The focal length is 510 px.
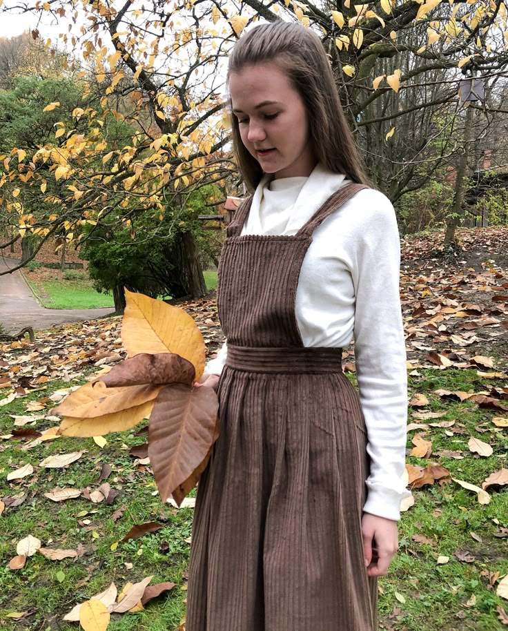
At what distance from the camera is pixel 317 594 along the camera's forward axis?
40.6 inches

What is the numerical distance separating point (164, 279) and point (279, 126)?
1034 cm

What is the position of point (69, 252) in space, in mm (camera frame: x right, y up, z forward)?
(-10175, 3481, 28172)

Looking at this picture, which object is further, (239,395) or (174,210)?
(174,210)

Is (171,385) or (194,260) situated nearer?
(171,385)

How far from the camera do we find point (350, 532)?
1.07m

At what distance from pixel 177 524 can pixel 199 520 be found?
4.03ft

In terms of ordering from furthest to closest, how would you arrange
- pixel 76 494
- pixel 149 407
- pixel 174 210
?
pixel 174 210 > pixel 76 494 > pixel 149 407

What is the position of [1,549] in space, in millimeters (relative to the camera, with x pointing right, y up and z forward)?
(-1091, -1011, 2205)

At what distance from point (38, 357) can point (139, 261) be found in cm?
549

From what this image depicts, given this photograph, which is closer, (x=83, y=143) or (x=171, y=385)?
(x=171, y=385)

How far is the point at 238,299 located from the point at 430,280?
626 centimetres

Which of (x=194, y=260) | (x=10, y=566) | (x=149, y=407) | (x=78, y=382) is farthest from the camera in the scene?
(x=194, y=260)

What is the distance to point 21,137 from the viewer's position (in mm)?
15000

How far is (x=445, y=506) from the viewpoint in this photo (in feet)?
7.30

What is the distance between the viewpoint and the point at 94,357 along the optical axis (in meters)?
4.87

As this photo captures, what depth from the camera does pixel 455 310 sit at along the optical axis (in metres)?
4.65

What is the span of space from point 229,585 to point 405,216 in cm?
1514

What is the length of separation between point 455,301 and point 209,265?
2409 centimetres

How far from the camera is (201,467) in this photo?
1067 millimetres

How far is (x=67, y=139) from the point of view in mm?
4203

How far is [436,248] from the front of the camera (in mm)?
9008

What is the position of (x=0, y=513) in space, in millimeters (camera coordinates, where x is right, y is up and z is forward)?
(-1214, -947, 2447)
